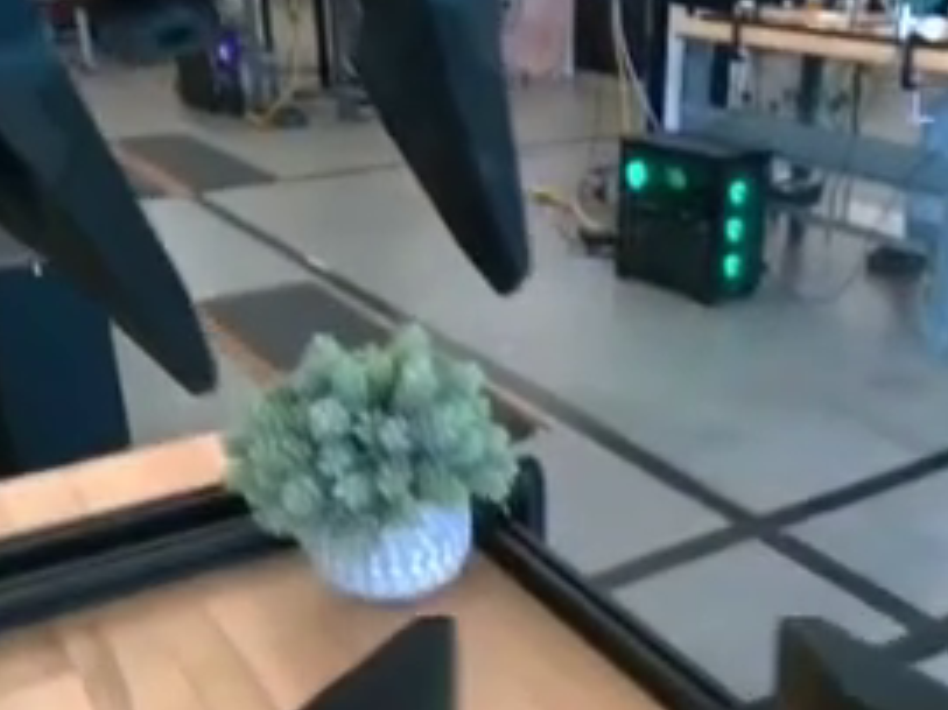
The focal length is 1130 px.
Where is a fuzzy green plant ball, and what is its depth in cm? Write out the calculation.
Position in the image: (369, 445)
Edges: (230, 476), (482, 394)
Apparent size = √((482 − 230)² + (476 − 394)²) = 265 px
Actual size ≈ 14.3 cm
Depth = focal length × actual size / apparent size = 1130 × 14.3 / 265 = 61.0 cm
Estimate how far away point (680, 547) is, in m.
2.32
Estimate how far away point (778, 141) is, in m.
3.65
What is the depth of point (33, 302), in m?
2.14
